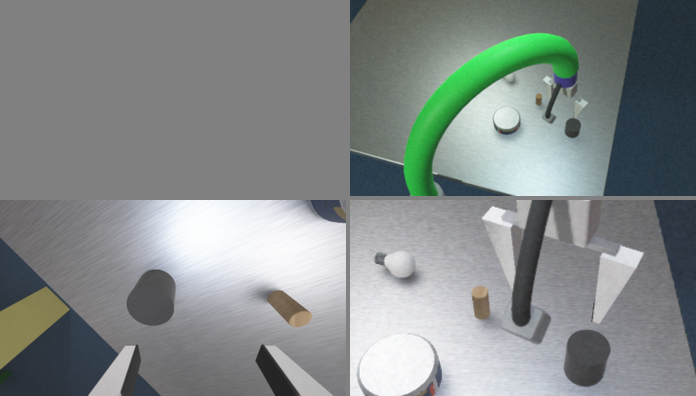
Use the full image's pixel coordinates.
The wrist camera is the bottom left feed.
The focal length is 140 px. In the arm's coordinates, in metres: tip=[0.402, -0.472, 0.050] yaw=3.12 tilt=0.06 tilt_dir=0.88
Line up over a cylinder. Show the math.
Cylinder: at (153, 298)
Where the gripper would land: (191, 290)
Offset right in the picture ≈ -0.038 m
Offset up in the picture ≈ 0.013 m (measured parallel to the ground, though from here the point appears below the landing spot)
Picture right, in the arm's axes = (cos(yaw), sin(yaw)) = (cos(3.12), sin(3.12)) = (-1.000, 0.022)
Picture up, in the arm's axes = (-sin(yaw), cos(yaw)) = (-0.022, -1.000)
Move = offset right × picture right + offset up × picture up = -0.038 × (-1.000, 0.022) + 0.013 × (-0.022, -1.000) = (0.038, -0.014) m
Target = tip + move = (0.402, -0.472) + (0.038, -0.014) = (0.440, -0.486) m
Length of the move = √(0.038² + (-0.014)²) = 0.040 m
Already lined up (within 0.02 m)? 0.040 ≥ 0.02, so no
